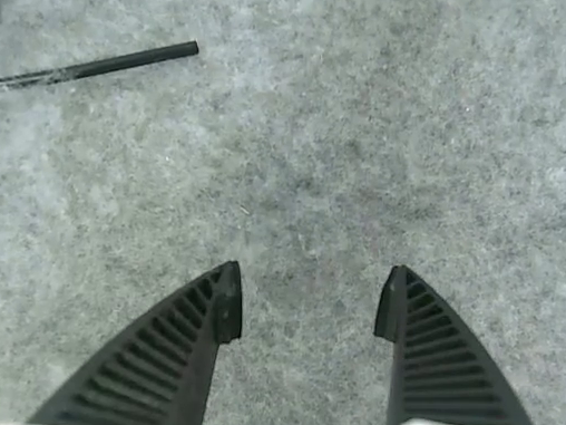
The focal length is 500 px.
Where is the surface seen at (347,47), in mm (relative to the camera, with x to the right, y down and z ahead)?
(21, -54, 164)

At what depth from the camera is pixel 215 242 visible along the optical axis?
0.158 m

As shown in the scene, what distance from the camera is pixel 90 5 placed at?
15.5 centimetres

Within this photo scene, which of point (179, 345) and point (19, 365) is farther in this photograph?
point (19, 365)

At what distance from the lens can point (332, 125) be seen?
6.41 inches

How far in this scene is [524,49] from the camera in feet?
0.558

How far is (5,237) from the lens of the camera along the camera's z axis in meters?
0.152

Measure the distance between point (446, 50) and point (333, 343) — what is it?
0.102 metres

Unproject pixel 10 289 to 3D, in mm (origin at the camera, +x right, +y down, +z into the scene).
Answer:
(-82, 23, 152)

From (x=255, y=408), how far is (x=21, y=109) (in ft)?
0.383

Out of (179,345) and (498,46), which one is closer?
(179,345)

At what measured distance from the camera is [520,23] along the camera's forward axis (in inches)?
6.70

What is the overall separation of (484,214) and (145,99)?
0.115 metres

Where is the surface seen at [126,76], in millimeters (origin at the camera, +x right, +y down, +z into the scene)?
(-49, -43, 156)

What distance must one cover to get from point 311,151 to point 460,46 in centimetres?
6.1

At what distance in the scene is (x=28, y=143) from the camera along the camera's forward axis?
153 mm

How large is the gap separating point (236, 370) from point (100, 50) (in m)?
0.108

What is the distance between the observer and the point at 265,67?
16.1cm

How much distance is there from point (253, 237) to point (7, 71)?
92 millimetres

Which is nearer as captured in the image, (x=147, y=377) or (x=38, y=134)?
(x=147, y=377)

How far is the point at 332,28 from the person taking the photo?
163 mm
